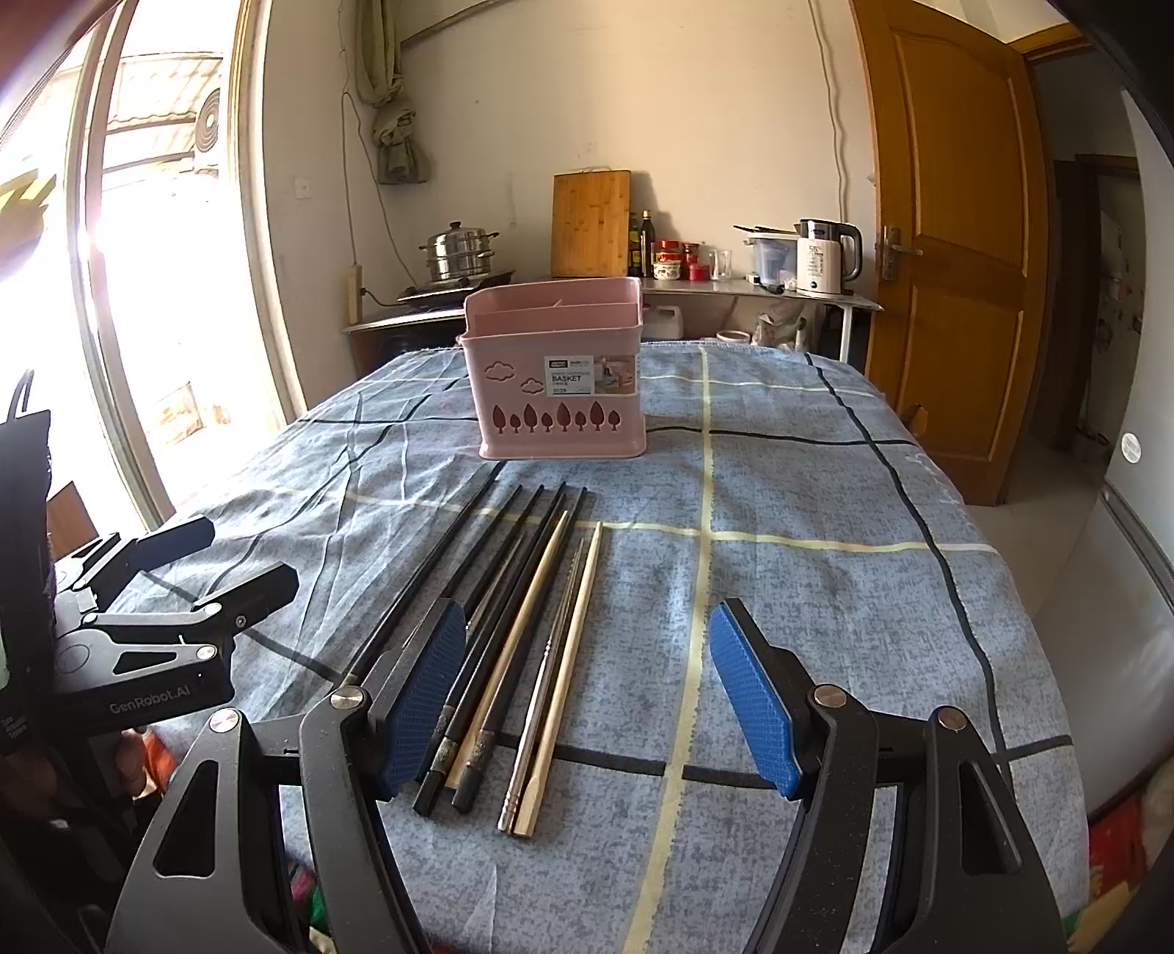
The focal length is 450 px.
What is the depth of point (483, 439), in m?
0.395
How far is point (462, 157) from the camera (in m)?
1.477
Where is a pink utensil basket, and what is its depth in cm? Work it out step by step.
Location: (562, 379)
Endpoints: (469, 371), (638, 367)
Size in pixels = sqrt((638 - 469)**2 + (371 - 367)**2) = 169 px
Real size ~ 13.8 cm
Depth = focal length * real size / size in pixels = 450 * 13.8 / 169 = 36.7 cm
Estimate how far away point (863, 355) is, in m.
1.260
